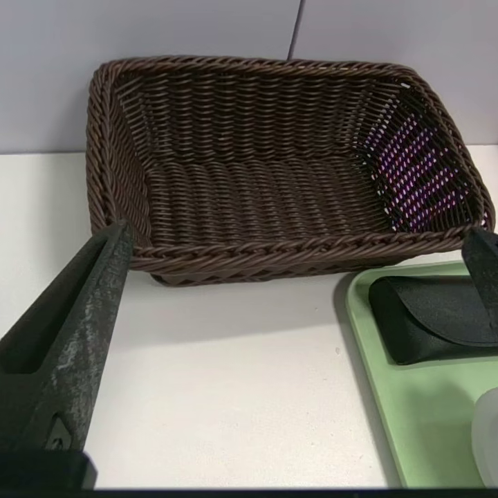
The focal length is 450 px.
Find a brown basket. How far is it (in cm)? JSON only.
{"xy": [275, 255], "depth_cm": 29.0}
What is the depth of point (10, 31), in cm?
33.1
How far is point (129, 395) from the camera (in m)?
0.323
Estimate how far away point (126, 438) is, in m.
0.307
